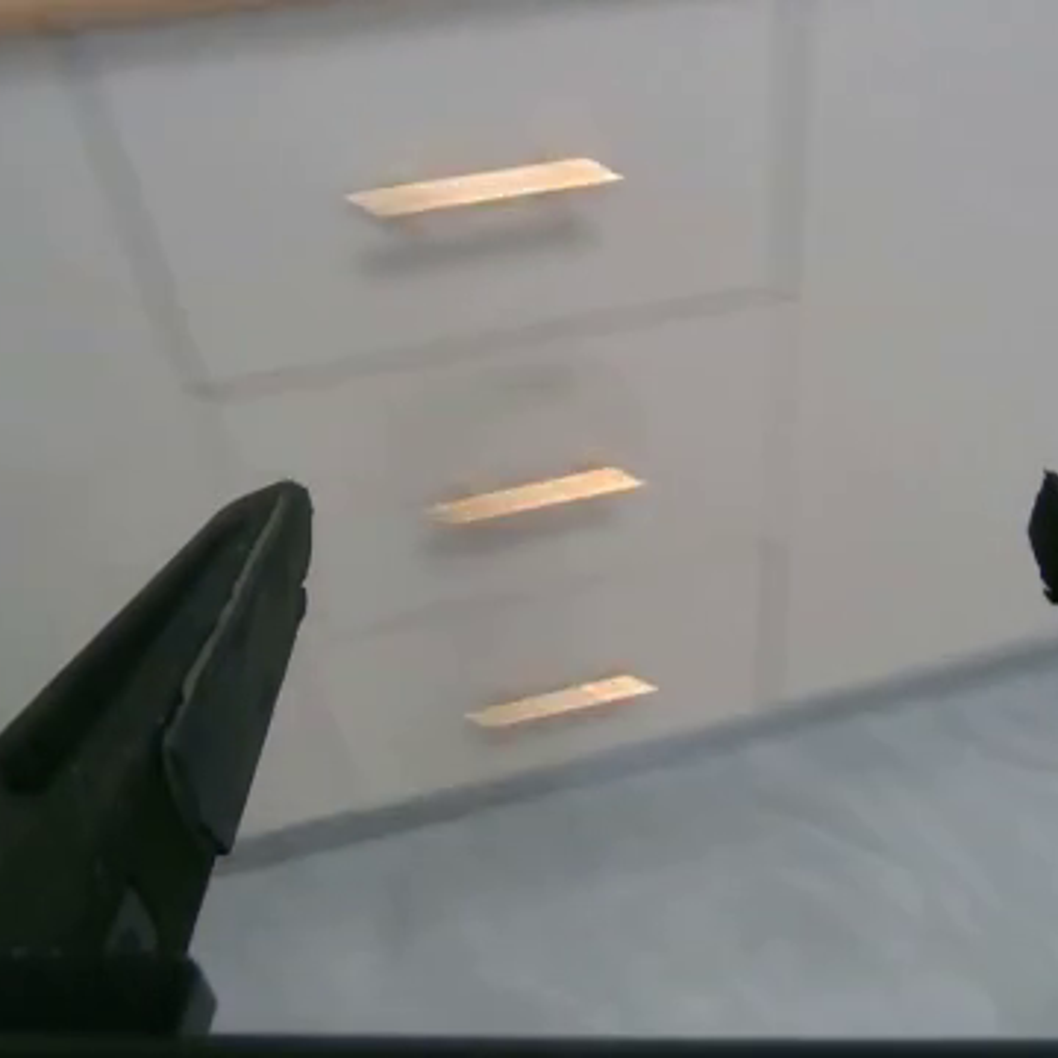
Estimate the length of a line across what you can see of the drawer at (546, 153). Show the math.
Physical size ≈ 37.3 cm
Edge pixels: (146, 208), (769, 123)
Size in pixels = √((769 − 146)² + (208 − 123)²) = 629 px
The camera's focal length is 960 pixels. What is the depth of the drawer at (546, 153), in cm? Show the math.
Depth = focal length × physical size / size in pixels = 960 × 37.3 / 629 = 56.9 cm
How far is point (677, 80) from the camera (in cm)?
56.7
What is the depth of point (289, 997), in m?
0.853
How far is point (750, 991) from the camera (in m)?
0.846
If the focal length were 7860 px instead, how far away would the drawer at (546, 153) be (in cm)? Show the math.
Depth = focal length × physical size / size in pixels = 7860 × 37.3 / 629 = 466.1 cm
